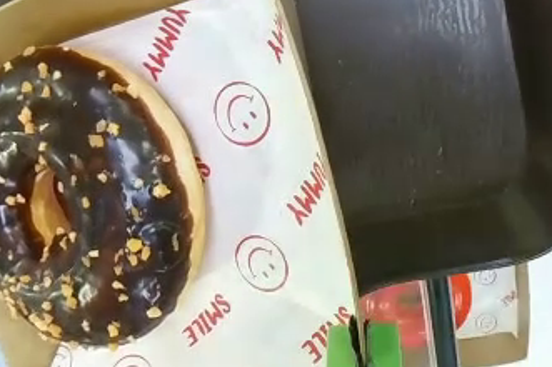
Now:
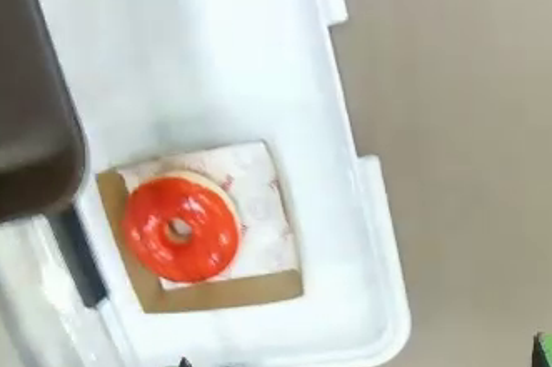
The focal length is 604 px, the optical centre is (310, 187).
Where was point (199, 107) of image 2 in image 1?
hidden
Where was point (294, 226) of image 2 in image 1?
[523, 291]
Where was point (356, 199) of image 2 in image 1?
out of view
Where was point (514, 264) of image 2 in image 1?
out of view
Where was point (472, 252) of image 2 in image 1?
out of view
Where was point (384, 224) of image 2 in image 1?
out of view
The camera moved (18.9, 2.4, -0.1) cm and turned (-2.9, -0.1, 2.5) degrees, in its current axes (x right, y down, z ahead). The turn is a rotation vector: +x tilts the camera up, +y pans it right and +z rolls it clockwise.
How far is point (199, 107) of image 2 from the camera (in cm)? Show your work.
Same point in image 1: hidden, so can't triangulate
Estimated depth ≈ 44.8 cm
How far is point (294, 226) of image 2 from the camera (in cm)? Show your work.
Same point in image 1: (523, 291)
Lens distortion: too large to triangulate
Estimated depth ≈ 47.0 cm
